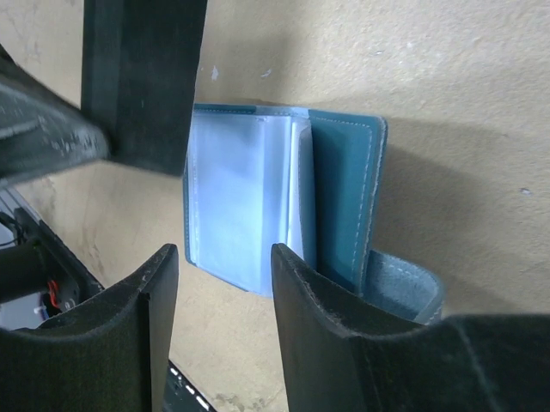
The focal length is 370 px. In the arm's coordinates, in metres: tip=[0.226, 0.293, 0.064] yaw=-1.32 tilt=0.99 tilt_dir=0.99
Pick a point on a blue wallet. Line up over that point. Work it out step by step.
Blue wallet: at (285, 162)
Spot straight below the gripper: (248, 242)
Error right in the image ≈ 0.017 m
Error up in the image ≈ 0.036 m
Image right, in the arm's axes = (cos(yaw), sin(yaw)) = (cos(-1.32), sin(-1.32)) = (0.248, -0.969)
Image up, in the arm's axes = (-sin(yaw), cos(yaw)) = (0.969, 0.248)
Move = error right · image right + error up · image up = 0.017 · (0.248, -0.969) + 0.036 · (0.969, 0.248) = (0.039, -0.008) m
Goal = tip + move = (0.226, 0.293) + (0.039, -0.008) = (0.265, 0.285) m
Length of the move = √(0.039² + (-0.008)²) = 0.040 m
Already lined up (within 0.02 m)? 0.040 ≥ 0.02, so no
